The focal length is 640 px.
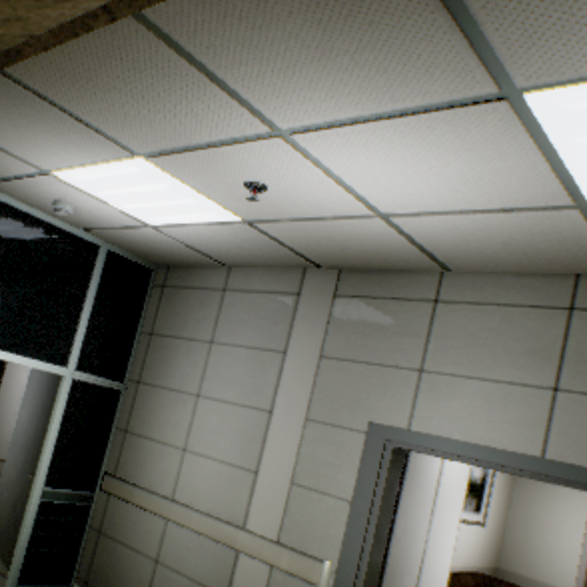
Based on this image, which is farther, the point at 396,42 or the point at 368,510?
the point at 368,510

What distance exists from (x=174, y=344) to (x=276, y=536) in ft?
6.74

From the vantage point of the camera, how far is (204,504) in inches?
201

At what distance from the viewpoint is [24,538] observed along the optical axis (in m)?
5.17

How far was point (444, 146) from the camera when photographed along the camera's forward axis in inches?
115

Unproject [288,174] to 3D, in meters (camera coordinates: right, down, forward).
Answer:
(-0.06, -0.62, 3.49)

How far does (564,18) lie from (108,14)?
1.41 metres

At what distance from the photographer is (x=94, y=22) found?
2.26 m

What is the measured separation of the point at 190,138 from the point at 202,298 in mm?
2726

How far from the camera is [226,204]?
163 inches

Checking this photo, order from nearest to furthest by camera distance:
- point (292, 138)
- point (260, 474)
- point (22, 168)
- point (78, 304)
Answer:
point (292, 138) → point (22, 168) → point (260, 474) → point (78, 304)

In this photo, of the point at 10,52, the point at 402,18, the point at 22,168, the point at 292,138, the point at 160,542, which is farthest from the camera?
the point at 160,542

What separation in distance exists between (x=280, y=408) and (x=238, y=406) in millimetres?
436

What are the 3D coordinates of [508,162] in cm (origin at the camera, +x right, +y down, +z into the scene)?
(86, -53, 295)

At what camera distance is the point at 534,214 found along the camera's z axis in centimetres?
343

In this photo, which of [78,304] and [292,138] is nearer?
[292,138]

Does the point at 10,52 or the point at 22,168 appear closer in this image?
the point at 10,52

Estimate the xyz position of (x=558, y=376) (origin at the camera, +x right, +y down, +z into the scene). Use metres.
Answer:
(1.48, 0.50, 4.04)

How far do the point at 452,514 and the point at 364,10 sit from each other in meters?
4.49

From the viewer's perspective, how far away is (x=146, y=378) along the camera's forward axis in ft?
19.5

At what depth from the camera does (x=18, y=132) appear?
3.61 metres

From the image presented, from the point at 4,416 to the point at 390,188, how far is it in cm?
697

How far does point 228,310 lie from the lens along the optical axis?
5.62 metres
